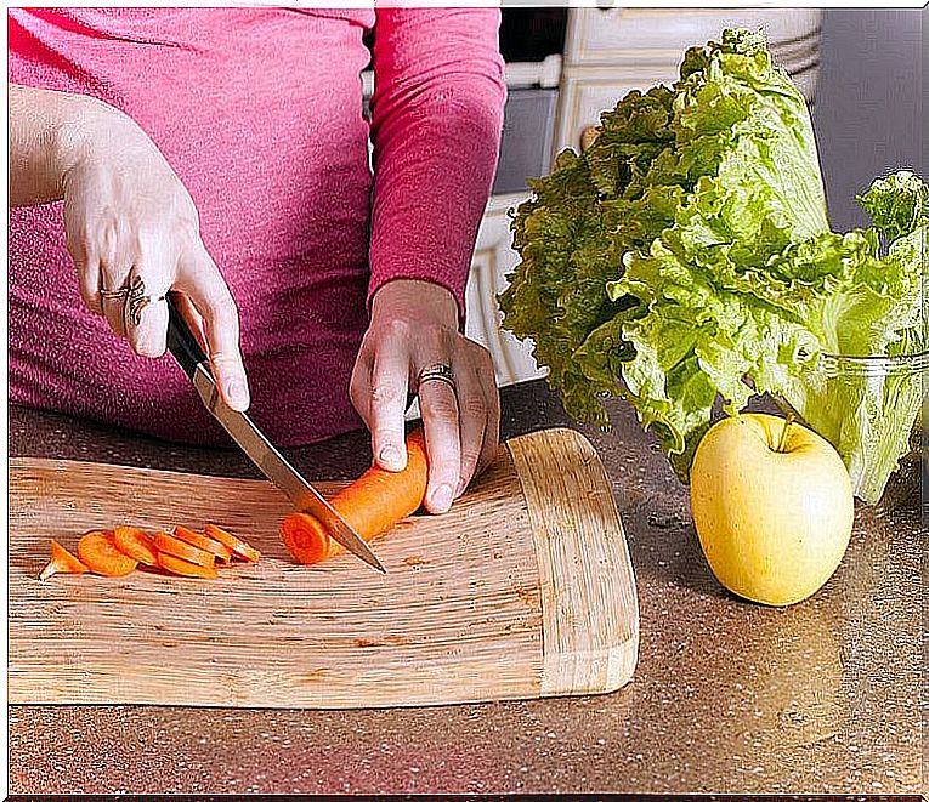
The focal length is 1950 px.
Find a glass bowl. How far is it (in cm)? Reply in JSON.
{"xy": [876, 420], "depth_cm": 108.6}
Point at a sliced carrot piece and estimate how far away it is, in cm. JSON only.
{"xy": [182, 550], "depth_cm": 102.3}
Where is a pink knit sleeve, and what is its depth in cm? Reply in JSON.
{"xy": [434, 141], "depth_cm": 120.0}
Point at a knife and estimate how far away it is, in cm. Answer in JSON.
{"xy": [258, 438], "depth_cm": 105.3}
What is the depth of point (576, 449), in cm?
112.6
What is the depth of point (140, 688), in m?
0.936
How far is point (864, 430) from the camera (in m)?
1.085
